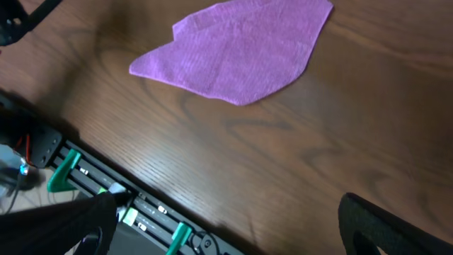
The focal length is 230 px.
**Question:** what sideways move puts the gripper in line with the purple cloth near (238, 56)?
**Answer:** 2 centimeters right.

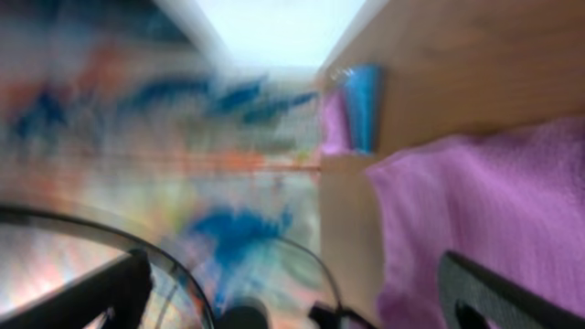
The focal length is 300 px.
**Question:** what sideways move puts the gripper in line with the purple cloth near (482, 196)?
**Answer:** 15 centimeters right.

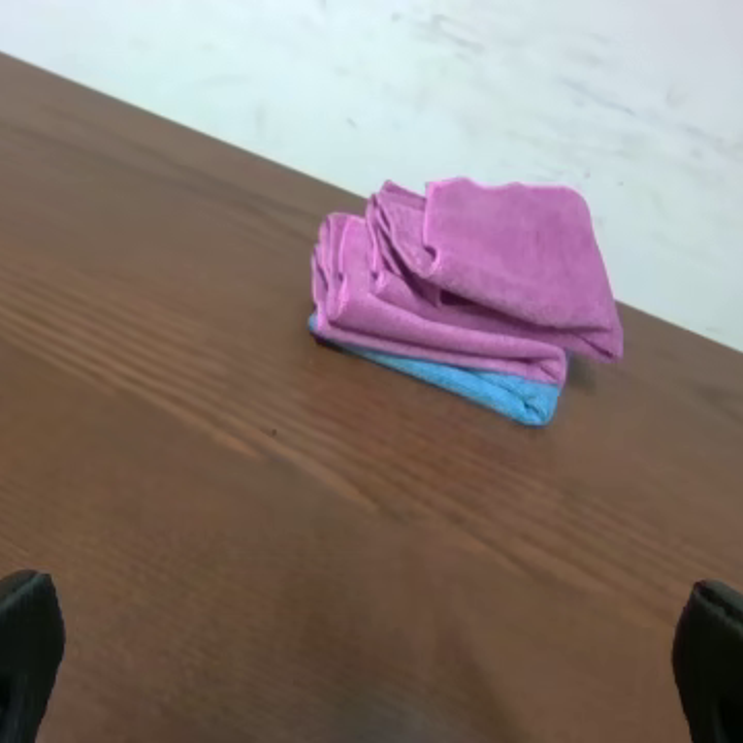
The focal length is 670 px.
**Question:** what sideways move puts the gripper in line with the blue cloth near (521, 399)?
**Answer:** 9 centimeters right.

